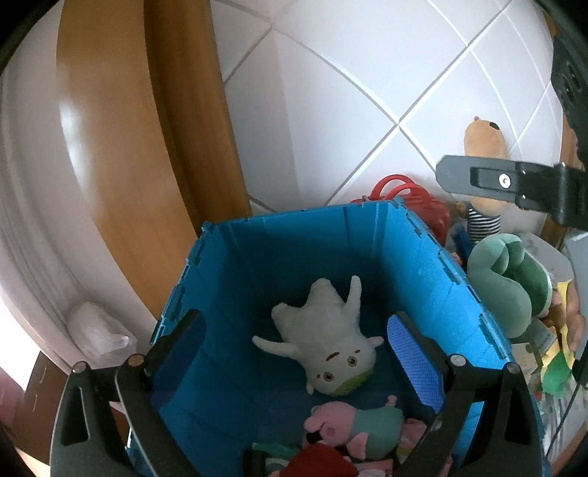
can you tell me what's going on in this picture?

a dark gripper is held over a big blue bin with a white plush toy and some other colourful soft toys inside, with more toys piled to the right and a padded white surface behind.

If I'm looking through this camera, how far away is the blue crate at pixel (296, 249)?

48.2 cm

Find the depth of the point at (407, 337).

8.7 cm

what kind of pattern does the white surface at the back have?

it has diagonal lines that cross to make big diamond shapes.

Which is at a greater distance from the camera, the point at (397, 148) or the point at (410, 303)?

the point at (397, 148)

